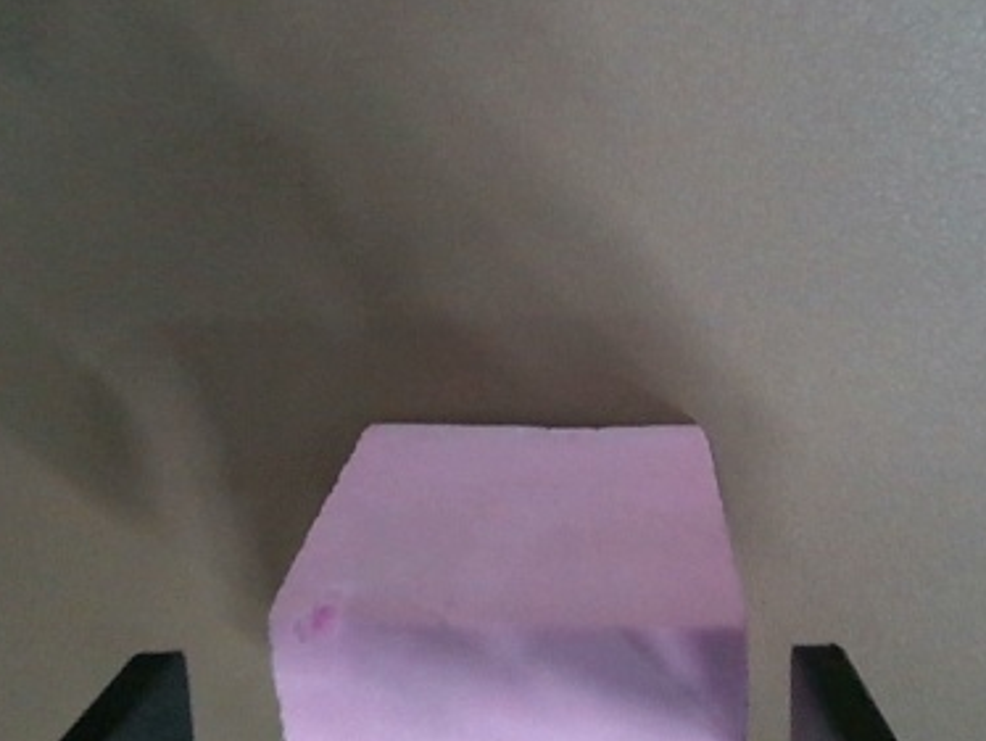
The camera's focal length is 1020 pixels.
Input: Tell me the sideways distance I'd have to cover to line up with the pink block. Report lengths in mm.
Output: To be in line with the pink block, the fingertips should slide 4 mm right.
